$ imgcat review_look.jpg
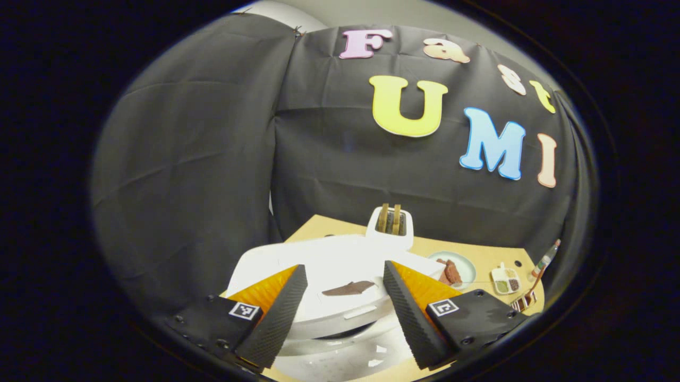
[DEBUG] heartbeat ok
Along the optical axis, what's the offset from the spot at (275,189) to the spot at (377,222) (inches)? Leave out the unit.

-19.8

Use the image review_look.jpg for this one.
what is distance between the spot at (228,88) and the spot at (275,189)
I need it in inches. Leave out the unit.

29.3

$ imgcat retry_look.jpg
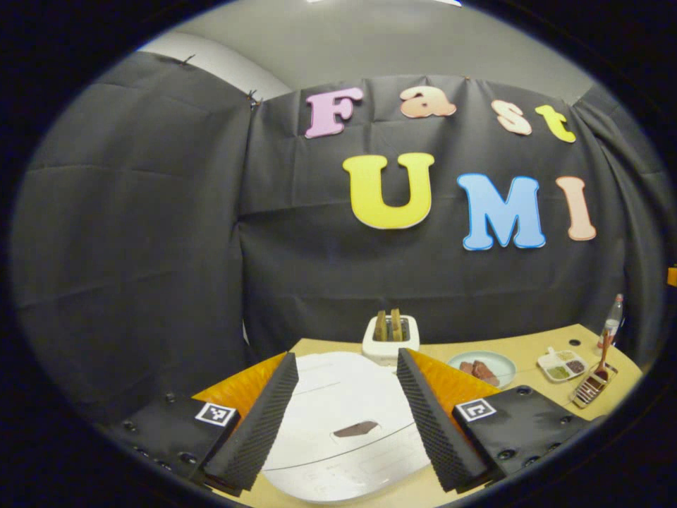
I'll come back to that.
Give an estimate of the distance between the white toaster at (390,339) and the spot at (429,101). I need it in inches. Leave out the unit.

42.8

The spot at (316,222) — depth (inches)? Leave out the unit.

35.9

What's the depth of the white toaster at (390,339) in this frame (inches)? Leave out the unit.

20.7

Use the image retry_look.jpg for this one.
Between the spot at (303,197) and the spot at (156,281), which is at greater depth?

spot at (303,197)

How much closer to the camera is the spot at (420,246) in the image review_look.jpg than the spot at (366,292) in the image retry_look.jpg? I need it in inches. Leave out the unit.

8.3

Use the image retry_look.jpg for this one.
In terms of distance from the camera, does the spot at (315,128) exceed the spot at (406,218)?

yes

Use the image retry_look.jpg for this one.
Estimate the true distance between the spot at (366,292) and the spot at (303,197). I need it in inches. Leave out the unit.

20.6

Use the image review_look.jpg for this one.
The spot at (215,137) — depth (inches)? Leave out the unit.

23.0

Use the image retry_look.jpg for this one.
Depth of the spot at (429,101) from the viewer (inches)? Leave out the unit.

29.0

